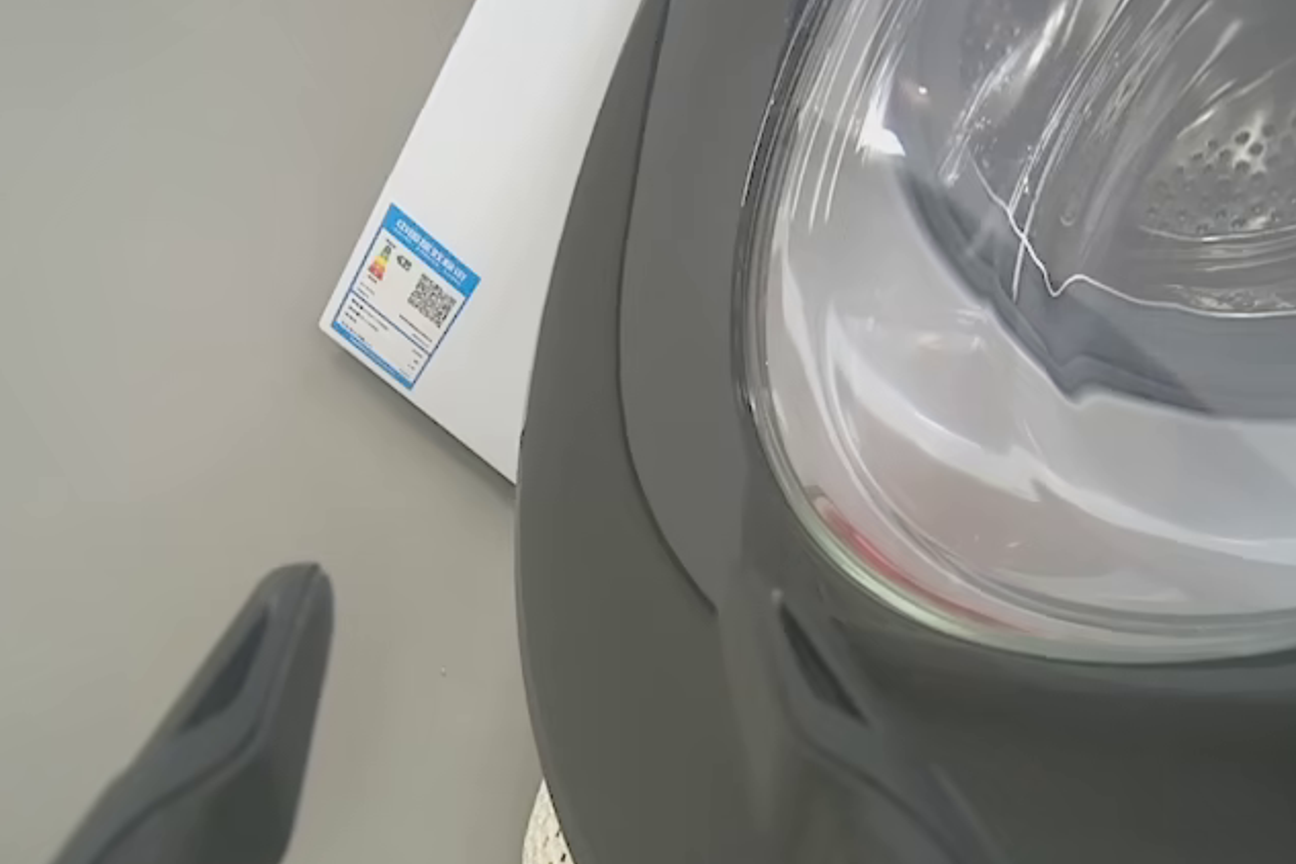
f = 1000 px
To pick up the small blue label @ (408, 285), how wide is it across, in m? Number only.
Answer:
0.064
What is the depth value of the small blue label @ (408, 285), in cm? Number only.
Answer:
59.5
